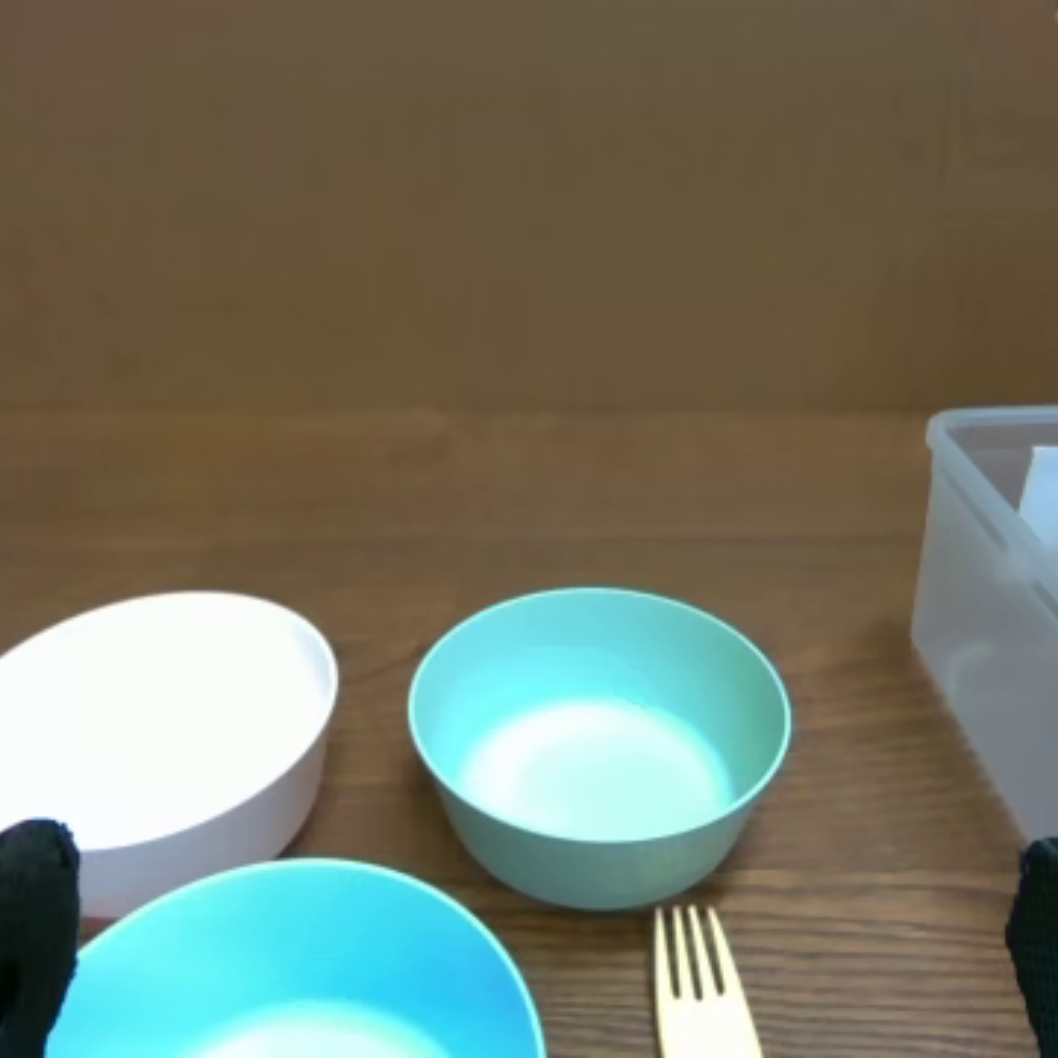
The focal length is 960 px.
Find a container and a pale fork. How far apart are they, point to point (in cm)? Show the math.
Container: pixel (1050, 483), depth ≈ 37.5 cm
Pale fork: pixel (703, 1015), depth ≈ 25.5 cm
Gap across the image ≈ 21.5 cm
Depth gap = 37.5 - 25.5 = 12.0 cm
Distance = sqrt(gap across the image^2 + depth gap^2) = sqrt(21.5^2 + 12.0^2) = 24.6 cm
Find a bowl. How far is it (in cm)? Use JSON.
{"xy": [598, 709], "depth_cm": 35.5}
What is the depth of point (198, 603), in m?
0.34
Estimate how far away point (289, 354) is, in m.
0.59
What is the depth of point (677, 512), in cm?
50.0
